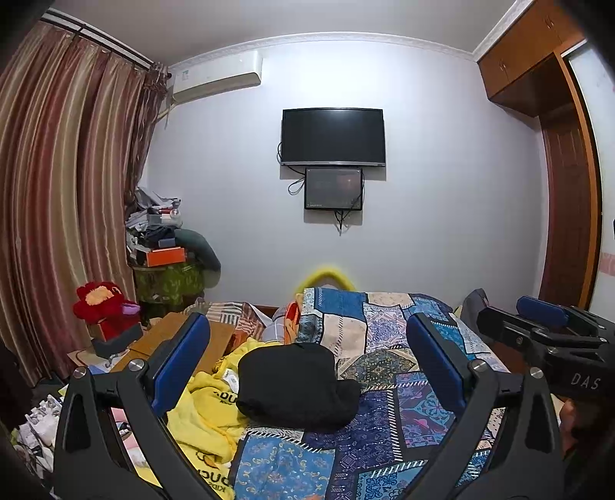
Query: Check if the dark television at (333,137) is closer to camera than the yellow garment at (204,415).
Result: no
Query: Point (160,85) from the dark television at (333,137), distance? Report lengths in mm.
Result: roughly 1731 millimeters
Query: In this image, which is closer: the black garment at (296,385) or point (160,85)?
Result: the black garment at (296,385)
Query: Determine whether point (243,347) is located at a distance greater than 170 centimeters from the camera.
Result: no
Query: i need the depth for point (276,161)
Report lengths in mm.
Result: roughly 1626 millimeters
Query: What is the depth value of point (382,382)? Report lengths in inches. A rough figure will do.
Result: roughly 20 inches
